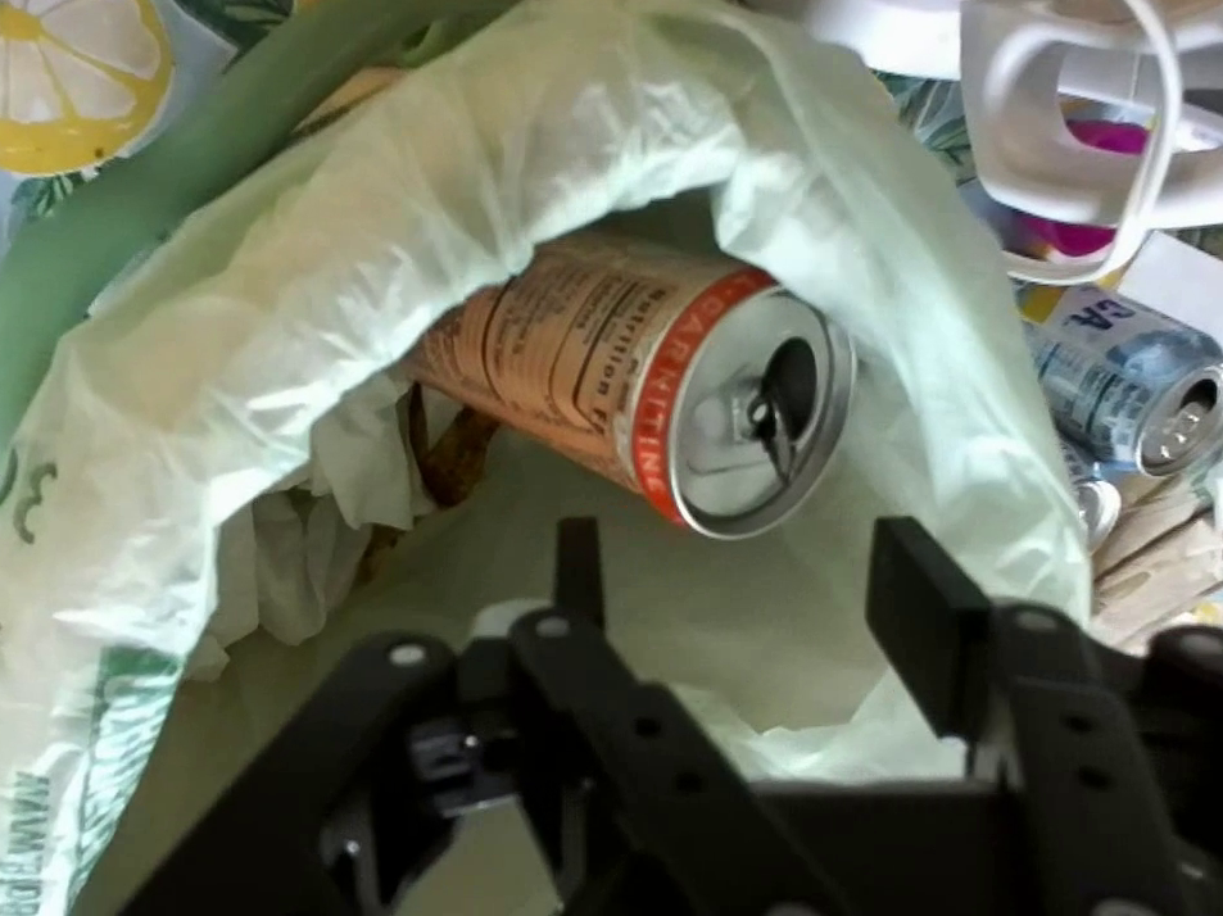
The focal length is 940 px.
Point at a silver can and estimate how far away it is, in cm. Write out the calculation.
Pixel: (1138, 375)
Endpoints: (1085, 451), (1150, 310)
Size in pixels = √((1150 - 1085)² + (451 - 310)²) = 155 px
Actual size ≈ 6.4 cm
Depth = focal length × actual size / size in pixels = 940 × 6.4 / 155 = 38.8 cm
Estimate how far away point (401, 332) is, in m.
0.139
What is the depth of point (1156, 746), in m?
0.115
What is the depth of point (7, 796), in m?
0.152
